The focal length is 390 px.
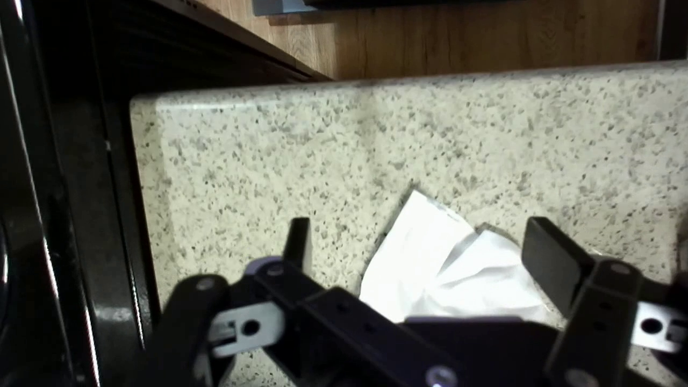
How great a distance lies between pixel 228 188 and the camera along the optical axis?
0.27 m

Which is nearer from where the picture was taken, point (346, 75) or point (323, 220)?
point (323, 220)

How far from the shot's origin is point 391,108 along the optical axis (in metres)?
0.25

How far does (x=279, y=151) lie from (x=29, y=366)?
205mm

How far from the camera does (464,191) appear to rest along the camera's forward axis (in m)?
0.26

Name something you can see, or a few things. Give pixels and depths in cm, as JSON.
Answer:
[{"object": "counter", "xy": [258, 183], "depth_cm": 26.7}, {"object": "white cloth", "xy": [446, 273], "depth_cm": 26.0}]

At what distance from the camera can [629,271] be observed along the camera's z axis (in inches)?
4.49

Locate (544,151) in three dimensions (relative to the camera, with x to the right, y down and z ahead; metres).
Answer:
(0.124, -0.027, 0.247)

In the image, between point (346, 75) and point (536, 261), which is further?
point (346, 75)

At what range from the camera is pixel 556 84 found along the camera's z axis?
0.24 m

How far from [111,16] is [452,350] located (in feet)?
0.94

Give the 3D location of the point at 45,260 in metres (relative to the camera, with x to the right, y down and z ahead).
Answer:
(-0.172, 0.038, 0.225)

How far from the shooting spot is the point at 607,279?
0.11 meters

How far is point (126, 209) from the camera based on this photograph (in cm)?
26.5

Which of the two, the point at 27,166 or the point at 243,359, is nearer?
the point at 27,166

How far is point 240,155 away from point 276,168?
0.03 metres

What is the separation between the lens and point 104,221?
0.25m

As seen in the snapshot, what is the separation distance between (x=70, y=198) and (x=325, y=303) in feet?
0.66
